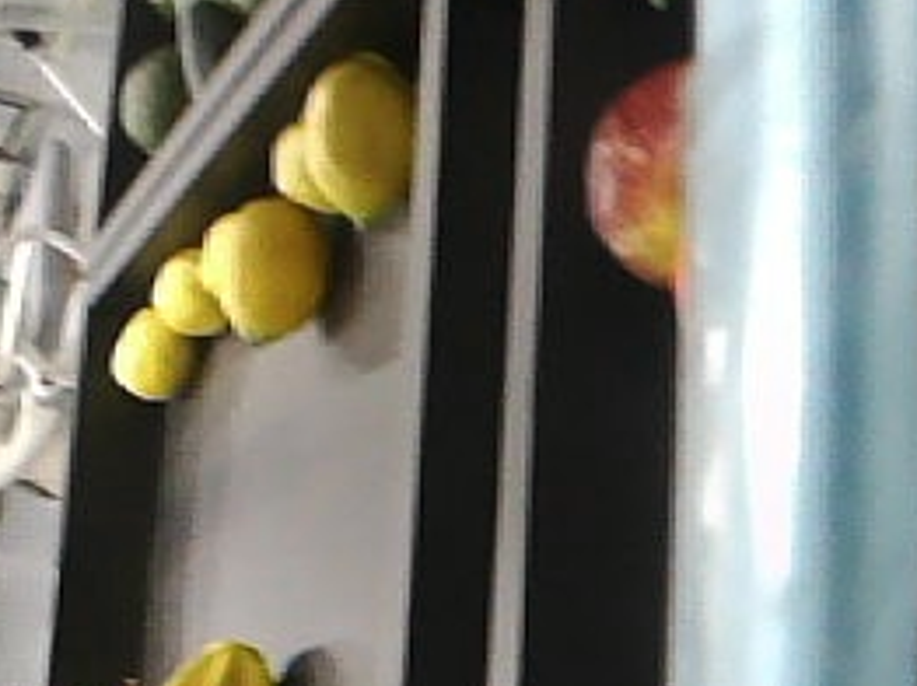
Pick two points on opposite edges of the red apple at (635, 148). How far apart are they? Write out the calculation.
Physical size ≈ 6.2 cm
Opposite edges: (631, 270), (638, 81)
Size in the image = √((638 − 631)² + (270 − 81)²) = 189 px
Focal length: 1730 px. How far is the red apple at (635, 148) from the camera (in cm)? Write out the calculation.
Depth = focal length × physical size ÷ size in the image = 1730 × 6.2 ÷ 189 = 56.8 cm
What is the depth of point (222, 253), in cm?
102.2
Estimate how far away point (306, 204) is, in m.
0.98
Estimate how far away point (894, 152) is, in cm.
8.2
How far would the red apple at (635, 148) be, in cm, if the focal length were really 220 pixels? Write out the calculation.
Depth = focal length × physical size ÷ size in the image = 220 × 6.2 ÷ 189 = 7.2 cm
